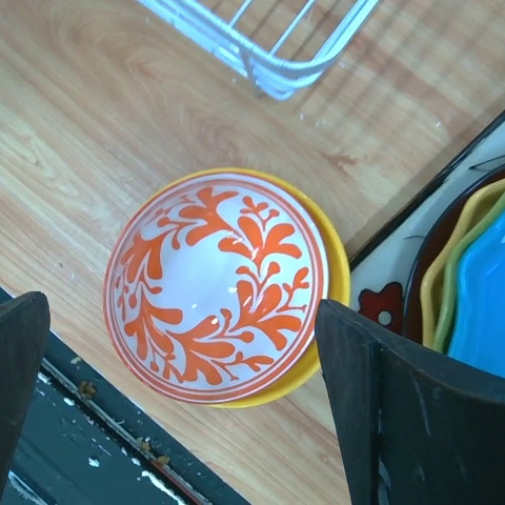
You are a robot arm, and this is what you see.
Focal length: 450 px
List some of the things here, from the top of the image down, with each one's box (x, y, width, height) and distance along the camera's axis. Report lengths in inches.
- yellow plate: [167, 167, 183, 241]; 9.3 in
- orange patterned plate: [104, 170, 225, 234]; 10.4 in

